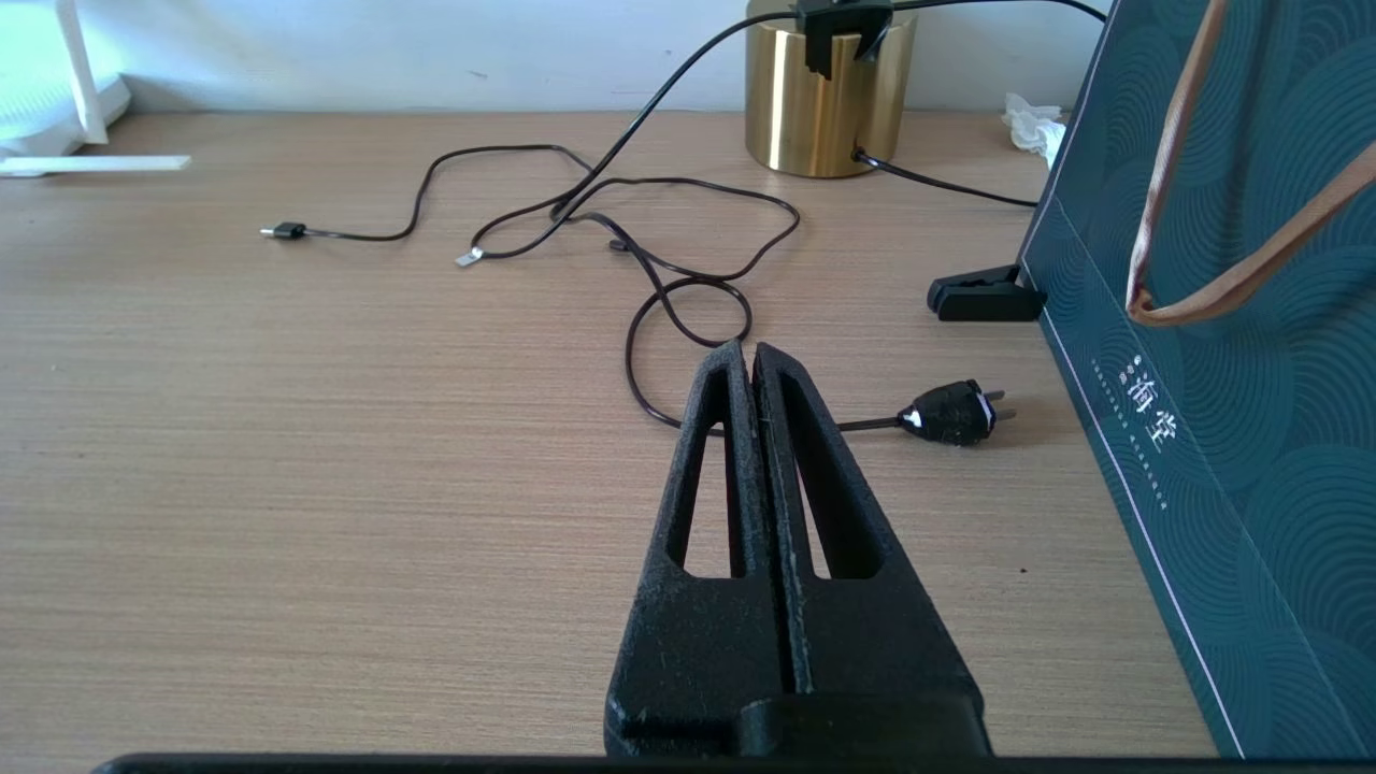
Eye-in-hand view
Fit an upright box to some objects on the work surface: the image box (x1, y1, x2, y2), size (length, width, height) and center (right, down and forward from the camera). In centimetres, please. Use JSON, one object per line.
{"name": "black power plug", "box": [898, 379, 1016, 446], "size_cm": [5.2, 2.3, 2.5], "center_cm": [12.4, 1.6, 32.3]}

